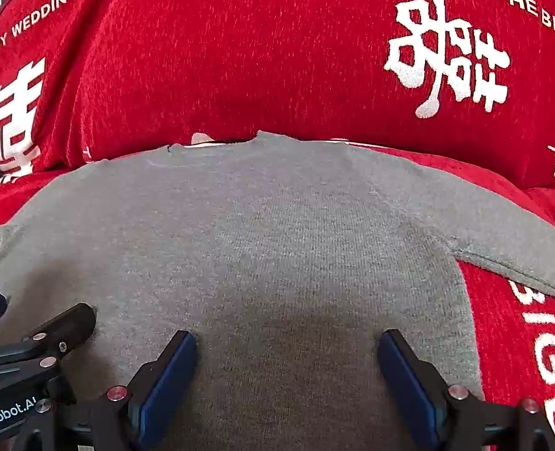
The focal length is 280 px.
**Question:** Is the camera closer to the surface at column 276, row 215 than to the surface at column 430, row 63? Format: JSON
**Answer:** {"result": true}

**Question:** Which is the more distant of the surface at column 449, row 424 and the surface at column 370, row 268? Format: JSON
**Answer:** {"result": "surface at column 370, row 268"}

**Question:** Estimate, in the real 3D scene, the distance from the surface at column 276, row 215 to the surface at column 430, row 63. Use cm. A rough figure will do. Format: JSON
**Answer:** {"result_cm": 29}

**Question:** Which is closer to the camera if you compare the surface at column 394, row 406 and the surface at column 392, row 248? Format: JSON
**Answer:** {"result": "surface at column 394, row 406"}

